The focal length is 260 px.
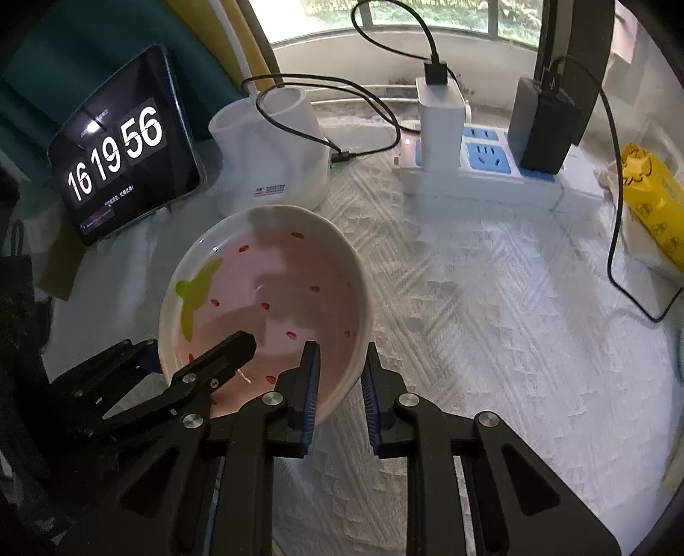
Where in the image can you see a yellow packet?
(653, 214)

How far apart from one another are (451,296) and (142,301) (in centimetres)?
26.9

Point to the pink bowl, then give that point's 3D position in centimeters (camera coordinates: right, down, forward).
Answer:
(273, 300), at (-4.1, 1.3, 16.3)

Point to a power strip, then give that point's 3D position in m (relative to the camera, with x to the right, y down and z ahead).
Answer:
(482, 171), at (0.105, -0.078, 0.159)

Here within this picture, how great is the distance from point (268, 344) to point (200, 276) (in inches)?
2.38

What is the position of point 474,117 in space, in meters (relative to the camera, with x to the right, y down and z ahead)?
(0.732, -0.866, 1.077)

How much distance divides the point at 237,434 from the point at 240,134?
0.203m

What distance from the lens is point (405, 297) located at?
16.2cm

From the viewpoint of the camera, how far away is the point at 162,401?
8.3 centimetres

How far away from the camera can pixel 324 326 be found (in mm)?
149

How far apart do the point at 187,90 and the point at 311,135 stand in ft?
0.493

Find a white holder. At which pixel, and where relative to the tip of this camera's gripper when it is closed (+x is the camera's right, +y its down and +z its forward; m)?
[273, 154], offset (-0.053, -0.137, 0.061)

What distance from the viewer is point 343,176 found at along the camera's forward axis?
212 millimetres

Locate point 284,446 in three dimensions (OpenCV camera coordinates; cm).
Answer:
(-1.6, 4.8, 6.4)

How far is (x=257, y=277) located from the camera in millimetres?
160

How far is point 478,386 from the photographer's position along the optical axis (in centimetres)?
13.1

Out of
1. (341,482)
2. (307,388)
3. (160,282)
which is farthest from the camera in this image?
(160,282)

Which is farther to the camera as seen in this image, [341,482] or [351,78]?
[351,78]

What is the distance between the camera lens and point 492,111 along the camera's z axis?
1110 millimetres

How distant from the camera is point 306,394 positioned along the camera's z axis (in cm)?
8.2

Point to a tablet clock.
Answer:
(123, 158)

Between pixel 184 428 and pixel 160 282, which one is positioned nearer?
pixel 184 428
